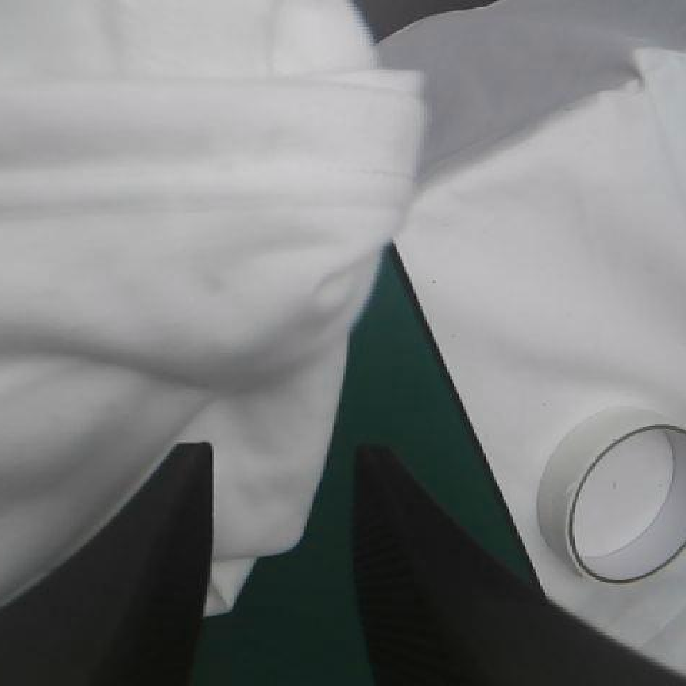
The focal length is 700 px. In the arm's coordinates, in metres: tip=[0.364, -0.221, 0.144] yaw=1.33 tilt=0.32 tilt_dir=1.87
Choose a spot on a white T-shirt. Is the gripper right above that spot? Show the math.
White T-shirt: pixel (76, 286)
Where the gripper would land: (209, 377)
Error right in the picture: about -0.033 m
Error up in the picture: about 0.027 m
Picture right, in the arm's axes = (cos(yaw), sin(yaw)) = (cos(1.33), sin(1.33)) = (0.238, 0.971)
Picture up, in the arm's axes = (-sin(yaw), cos(yaw)) = (-0.971, 0.238)
Move = error right * picture right + error up * picture up = -0.033 * (0.238, 0.971) + 0.027 * (-0.971, 0.238) = (-0.034, -0.026) m
Target = tip + move = (0.364, -0.221) + (-0.034, -0.026) = (0.330, -0.247) m
Distance to move = sqrt((-0.034)^2 + (-0.026)^2) = 0.043 m
Lined up (within 0.02 m)? 0.043 >= 0.02, so no
